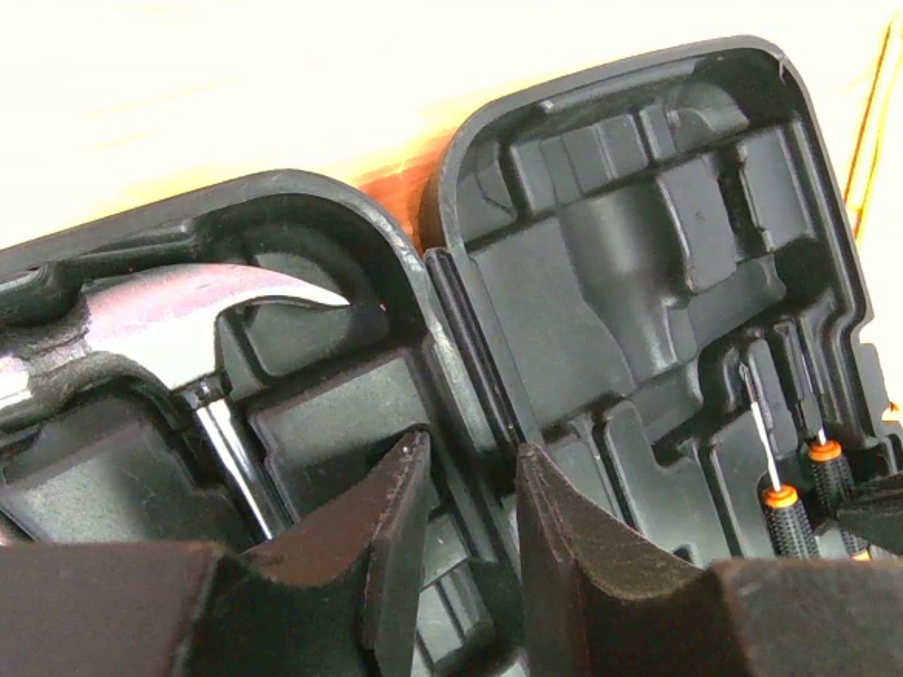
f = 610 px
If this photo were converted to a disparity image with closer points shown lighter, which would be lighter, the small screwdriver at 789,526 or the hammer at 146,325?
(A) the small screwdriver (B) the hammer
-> B
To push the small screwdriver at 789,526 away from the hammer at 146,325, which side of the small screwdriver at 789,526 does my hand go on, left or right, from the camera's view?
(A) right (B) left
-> B
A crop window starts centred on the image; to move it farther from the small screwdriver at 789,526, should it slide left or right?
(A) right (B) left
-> B
